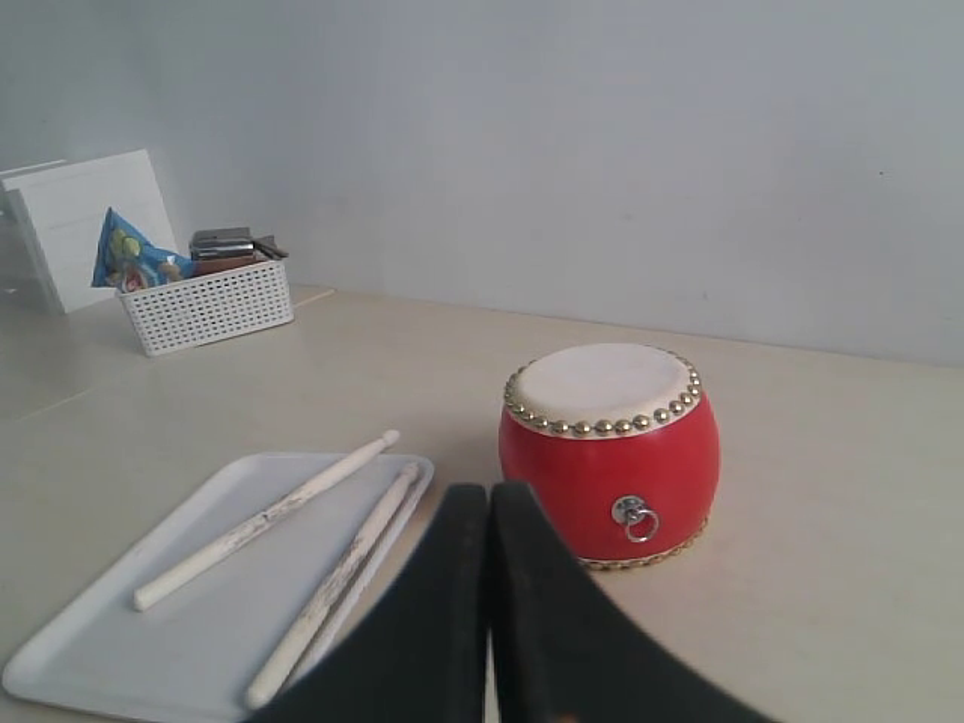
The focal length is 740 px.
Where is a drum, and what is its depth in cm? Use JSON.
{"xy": [610, 449], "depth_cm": 41.1}
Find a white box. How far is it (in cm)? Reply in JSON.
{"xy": [76, 226], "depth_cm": 132.0}
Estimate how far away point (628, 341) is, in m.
0.767
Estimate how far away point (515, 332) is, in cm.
85.5
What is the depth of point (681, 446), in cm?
42.1
